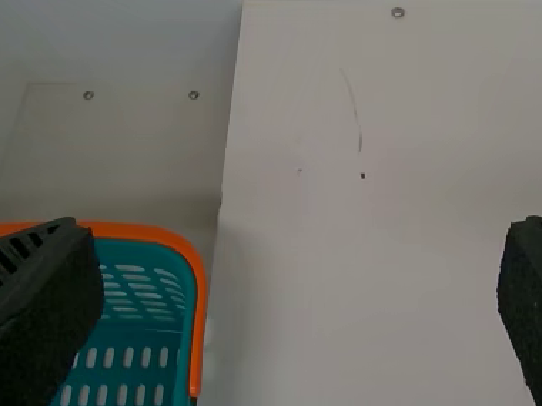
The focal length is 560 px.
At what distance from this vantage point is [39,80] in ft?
2.562

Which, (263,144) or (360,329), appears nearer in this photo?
(360,329)

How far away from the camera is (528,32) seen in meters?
0.560

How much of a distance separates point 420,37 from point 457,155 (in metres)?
0.149

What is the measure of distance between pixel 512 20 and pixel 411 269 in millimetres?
313

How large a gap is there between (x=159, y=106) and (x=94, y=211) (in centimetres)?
16.2

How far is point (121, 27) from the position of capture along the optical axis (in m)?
0.677

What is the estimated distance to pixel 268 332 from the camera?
44.6cm

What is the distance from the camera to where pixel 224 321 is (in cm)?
45.4

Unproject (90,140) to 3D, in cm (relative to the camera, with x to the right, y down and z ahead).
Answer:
(-22.5, -8.0, 73.1)

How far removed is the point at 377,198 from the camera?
0.489m

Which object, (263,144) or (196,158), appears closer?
(263,144)

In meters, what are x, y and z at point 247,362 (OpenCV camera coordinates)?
(-0.017, 0.123, 0.437)

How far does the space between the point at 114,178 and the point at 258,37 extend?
252 mm

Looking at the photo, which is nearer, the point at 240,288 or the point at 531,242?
the point at 531,242

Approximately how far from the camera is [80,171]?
2.330 feet

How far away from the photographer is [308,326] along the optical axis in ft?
1.458
